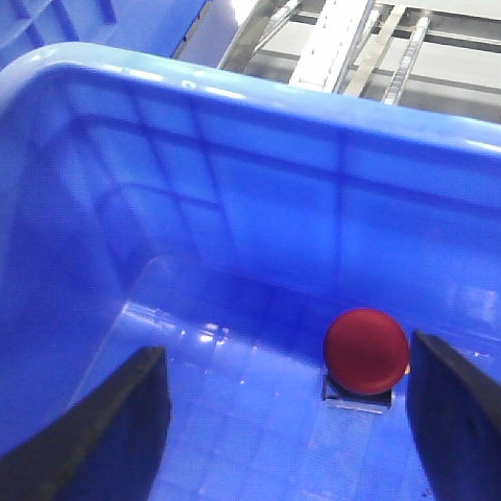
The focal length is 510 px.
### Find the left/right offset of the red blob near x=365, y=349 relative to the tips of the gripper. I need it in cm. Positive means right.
3.6

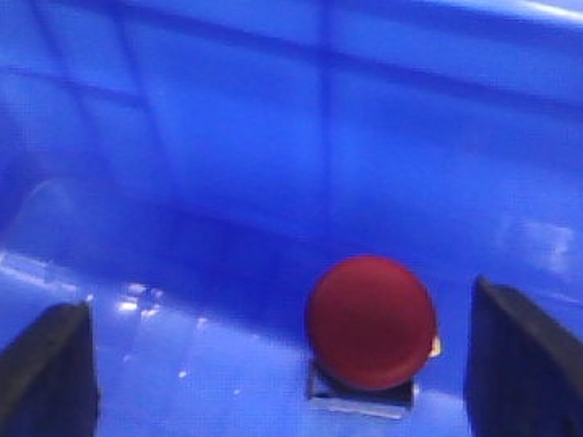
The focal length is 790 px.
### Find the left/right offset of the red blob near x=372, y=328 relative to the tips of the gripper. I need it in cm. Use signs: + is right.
2.8

